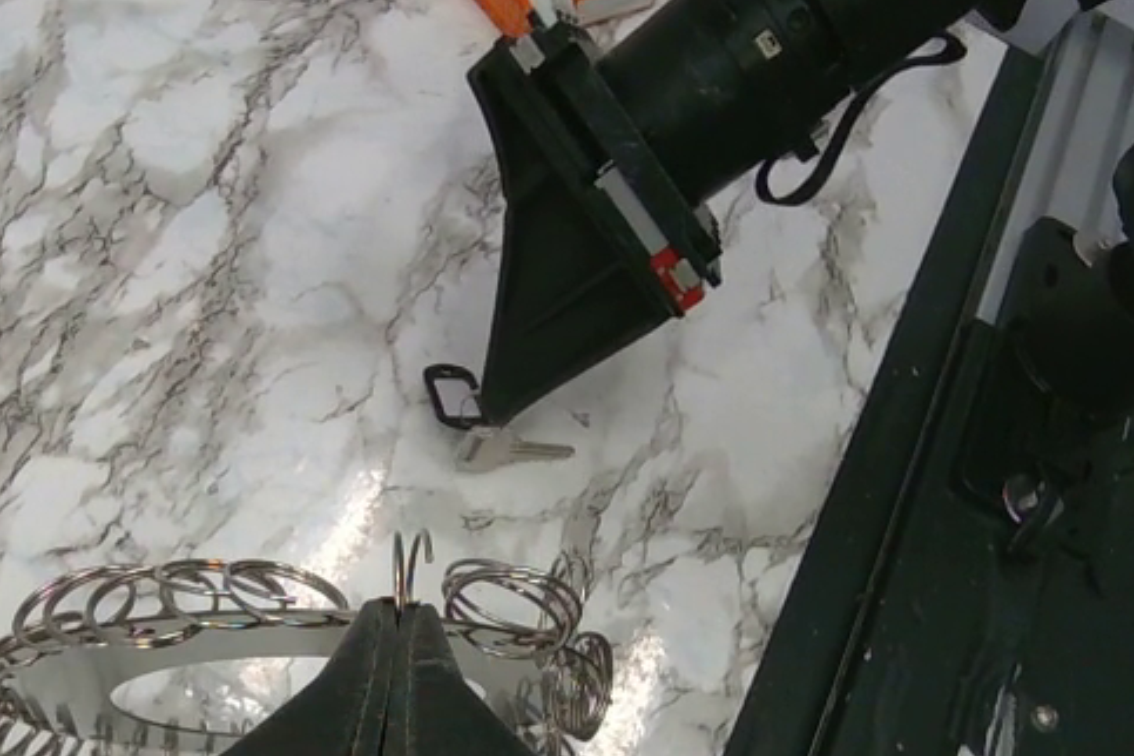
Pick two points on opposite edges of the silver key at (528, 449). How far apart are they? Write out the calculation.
Physical span: about 4.9 cm
Edge pixels: (459, 449), (574, 449)
Span in pixels = 574 - 459 = 115 px
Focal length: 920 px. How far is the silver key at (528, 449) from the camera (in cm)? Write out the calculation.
Depth = focal length * physical span / span in pixels = 920 * 4.9 / 115 = 39.2 cm
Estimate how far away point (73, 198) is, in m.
0.39
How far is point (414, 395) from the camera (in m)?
0.38
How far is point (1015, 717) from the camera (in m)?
0.37
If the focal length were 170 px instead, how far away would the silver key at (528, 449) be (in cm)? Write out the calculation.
Depth = focal length * physical span / span in pixels = 170 * 4.9 / 115 = 7.2 cm
